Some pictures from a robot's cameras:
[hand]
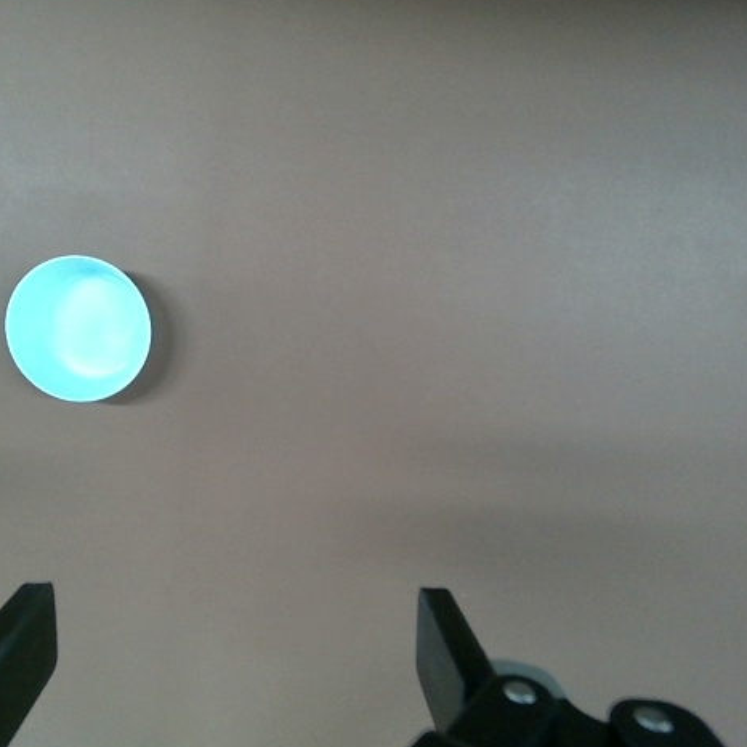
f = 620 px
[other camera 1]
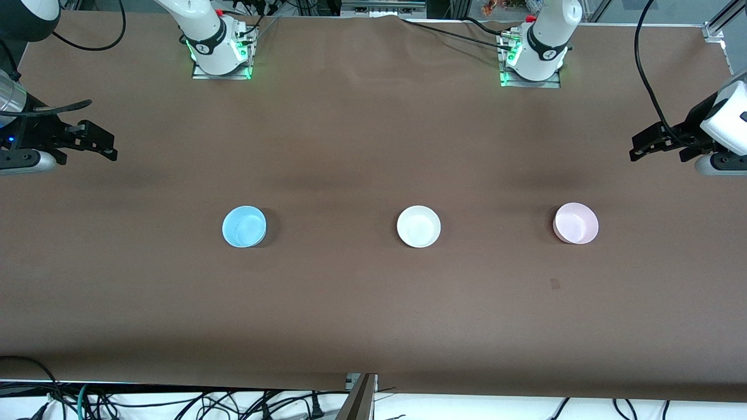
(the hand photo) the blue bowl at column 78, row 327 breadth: 11.8cm
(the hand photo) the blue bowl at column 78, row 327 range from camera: 54.3cm
